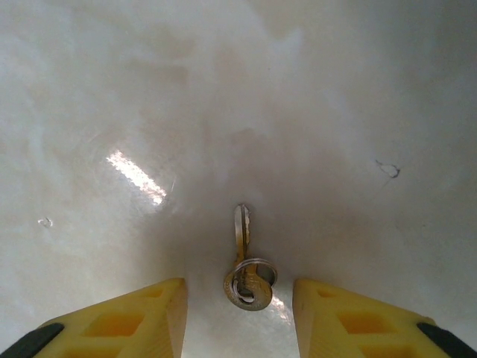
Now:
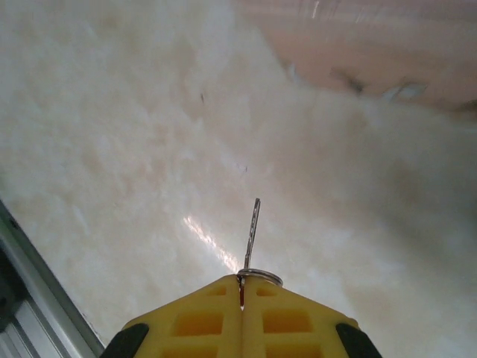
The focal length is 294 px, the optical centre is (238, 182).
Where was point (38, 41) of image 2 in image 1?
out of view
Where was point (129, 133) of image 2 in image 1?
[70, 40]
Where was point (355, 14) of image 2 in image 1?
out of view
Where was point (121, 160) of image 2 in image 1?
[52, 113]
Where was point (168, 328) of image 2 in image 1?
on the gripper
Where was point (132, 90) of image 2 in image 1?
out of view
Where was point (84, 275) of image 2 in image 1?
out of view
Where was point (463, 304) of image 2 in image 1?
out of view
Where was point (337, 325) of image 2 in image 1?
on the gripper
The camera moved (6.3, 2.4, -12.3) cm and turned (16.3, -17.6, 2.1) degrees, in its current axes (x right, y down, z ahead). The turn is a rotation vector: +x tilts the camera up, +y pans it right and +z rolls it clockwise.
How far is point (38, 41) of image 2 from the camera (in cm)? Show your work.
Match in image 1: out of view, so can't triangulate
Depth by eye ≈ 26.1 cm
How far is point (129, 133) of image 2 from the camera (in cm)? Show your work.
Match in image 1: (70, 40)
Lens distortion: small
With the camera's turn undone = (70, 40) rotated by (-16.3, 17.6, -2.1) degrees = (181, 146)
Disparity in x = 181 - 129 = 52 px
Pixels from centre = 181 - 238 = -57 px
Depth = (focal length · move right - pixels from centre · move ahead) / disparity = (294 · 6.3 - (-57) · (-12.3)) / 52 = (1852.2 - 701.1) / 52 = 1151.1 / 52 = 22.1 cm
